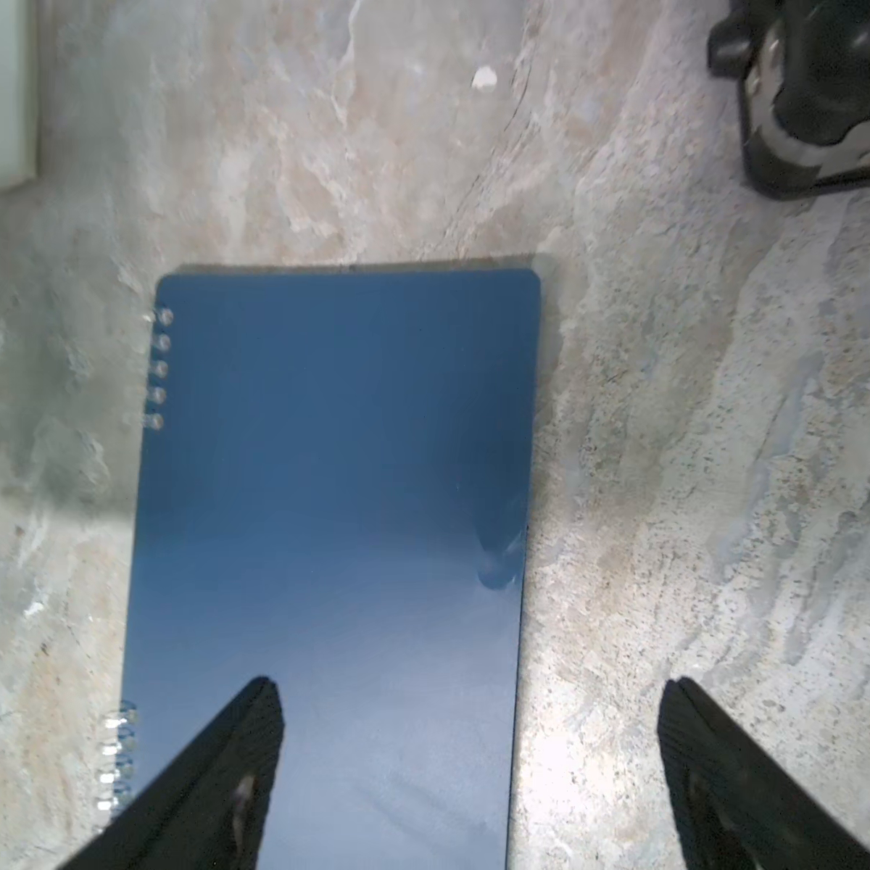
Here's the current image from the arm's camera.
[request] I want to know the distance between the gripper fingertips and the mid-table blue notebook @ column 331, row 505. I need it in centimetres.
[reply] Around 10.3 centimeters to the mid-table blue notebook.
